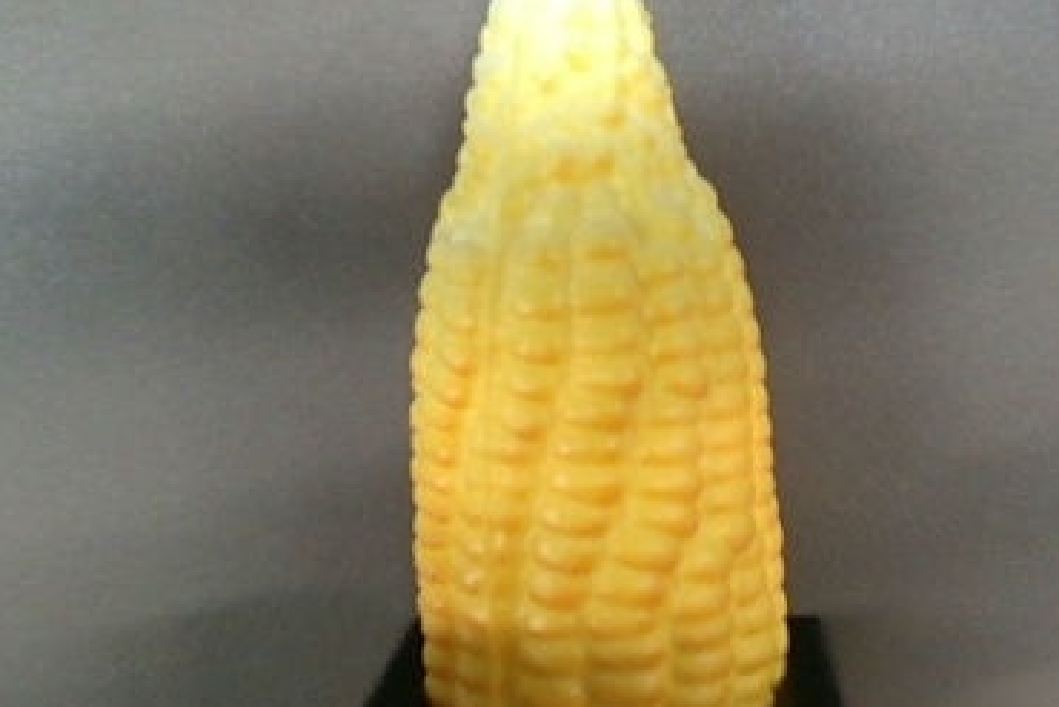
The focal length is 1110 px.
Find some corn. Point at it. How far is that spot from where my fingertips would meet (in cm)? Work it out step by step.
Where the fingertips would meet: at (618, 671), depth ~ 16.4 cm
Corn: at (591, 433), depth ~ 11.6 cm
Forward = object depth - fingertip depth = 11.6 - 16.4 = -4.8 cm
Right of the fingertips ~ 0.0 cm
Down from the fingertips ~ -4.2 cm
Distance = sqrt(forward**2 + right**2 + down**2) = sqrt((-4.8)**2 + 0.0**2 + (-4.2)**2) = 6.4 cm
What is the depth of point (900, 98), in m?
0.144
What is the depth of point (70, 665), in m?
0.160
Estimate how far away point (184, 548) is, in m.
0.157
